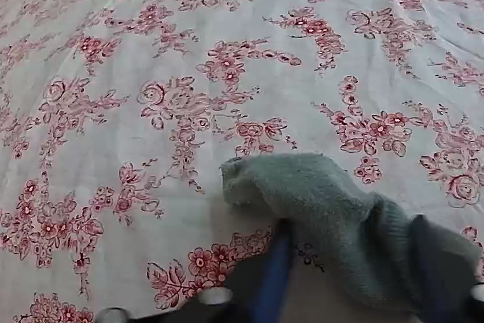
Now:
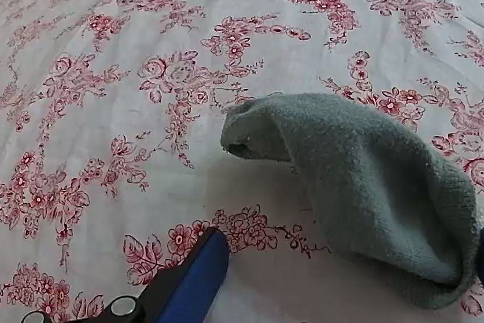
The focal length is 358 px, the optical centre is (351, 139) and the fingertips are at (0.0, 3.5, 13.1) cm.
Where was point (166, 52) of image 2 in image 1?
[163, 78]
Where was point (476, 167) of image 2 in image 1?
[461, 183]
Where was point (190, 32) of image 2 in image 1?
[184, 57]
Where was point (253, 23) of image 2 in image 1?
[245, 48]
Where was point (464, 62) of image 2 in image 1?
[444, 84]
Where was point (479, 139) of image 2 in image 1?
[461, 156]
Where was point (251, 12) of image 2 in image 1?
[242, 36]
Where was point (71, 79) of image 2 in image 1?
[68, 103]
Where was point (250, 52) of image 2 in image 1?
[245, 78]
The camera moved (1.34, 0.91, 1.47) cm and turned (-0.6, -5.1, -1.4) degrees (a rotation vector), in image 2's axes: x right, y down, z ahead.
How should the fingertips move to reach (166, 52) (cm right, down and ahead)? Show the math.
In image 1: (163, 78)
Lens distortion: noticeable, but triangulation still works here
With the camera's turn undone = (163, 78) rotated by (0.6, 5.1, 1.4) degrees = (203, 73)
Disparity in x = 203 - 166 = 37 px
Pixels from centre = 203 - 351 = -148 px
Depth = (focal length * move right - pixels from centre * move ahead) / disparity = (358 * 1.34 - (-148) * 1.47) / 37 = (479.72 - (-217.56)) / 37 = 697.28 / 37 = 18.8 cm
Right of the camera ≈ -11.0 cm
Down from the camera ≈ -5.2 cm
Offset = (right, down, depth) - fingertips = (-11.0, -5.2, 18.8) - (0.0, 3.5, 13.1) = (-11.0, -8.7, 5.7) cm
Is that point where the fingertips would close? no
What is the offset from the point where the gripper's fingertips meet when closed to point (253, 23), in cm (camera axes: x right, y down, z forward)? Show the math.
In image 1: (245, 48)
Lens distortion: noticeable, but triangulation still works here
With the camera's turn undone = (245, 48) rotated by (0.6, 5.1, 1.4) degrees = (281, 44)
Disparity in x = 281 - 253 = 28 px
Pixels from centre = 281 - 351 = -70 px
Depth = (focal length * move right - pixels from centre * move ahead) / disparity = (358 * 1.34 - (-70) * 1.47) / 28 = (479.72 - (-102.9)) / 28 = 582.62 / 28 = 20.8 cm
Right of the camera ≈ -6.1 cm
Down from the camera ≈ -7.2 cm
Offset = (right, down, depth) - fingertips = (-6.1, -7.2, 20.8) - (0.0, 3.5, 13.1) = (-6.1, -10.7, 7.7) cm
Is that point where the fingertips would close? no
